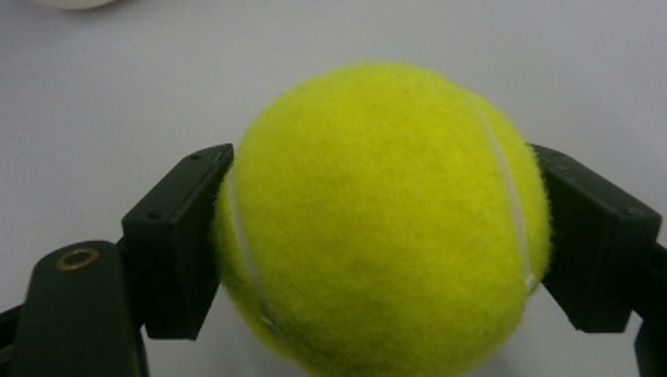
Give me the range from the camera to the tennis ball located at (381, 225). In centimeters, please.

6.4 centimeters

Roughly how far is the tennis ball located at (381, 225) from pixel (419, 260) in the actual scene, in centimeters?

0.8 centimeters

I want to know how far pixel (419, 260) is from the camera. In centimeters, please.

6.4 centimeters

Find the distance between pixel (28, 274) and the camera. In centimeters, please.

13.5 centimeters

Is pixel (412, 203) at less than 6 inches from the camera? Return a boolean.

True

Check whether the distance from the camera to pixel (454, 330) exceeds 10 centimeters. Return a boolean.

False

